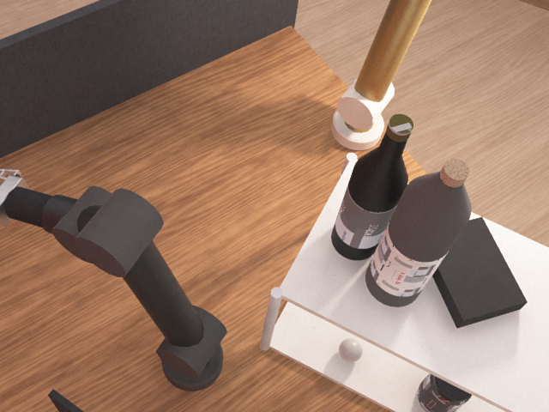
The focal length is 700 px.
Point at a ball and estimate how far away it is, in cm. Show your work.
Pixel: (350, 350)
Opposite edges: (339, 350), (362, 350)
Size in the image = 362 - 339 = 23 px
Physical size ~ 4.0 cm
Distance from the camera = focal length * physical size / size in the image = 700 * 4.0 / 23 = 121.7 cm
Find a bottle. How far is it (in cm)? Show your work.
Pixel: (419, 234)
Opposite edges: (392, 216), (451, 246)
Size in the image = sqrt((451 - 392)**2 + (246 - 216)**2) = 66 px
Physical size ~ 8.3 cm
Distance from the camera = focal length * physical size / size in the image = 700 * 8.3 / 66 = 88.0 cm
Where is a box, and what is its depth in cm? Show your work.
Pixel: (477, 278)
Opposite edges: (440, 292), (505, 259)
Size in the image = sqrt((505 - 440)**2 + (292 - 259)**2) = 73 px
Physical size ~ 11.5 cm
Distance from the camera = focal length * physical size / size in the image = 700 * 11.5 / 73 = 110.3 cm
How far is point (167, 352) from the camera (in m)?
1.093
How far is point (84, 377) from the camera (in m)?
1.199
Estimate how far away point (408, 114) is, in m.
2.336
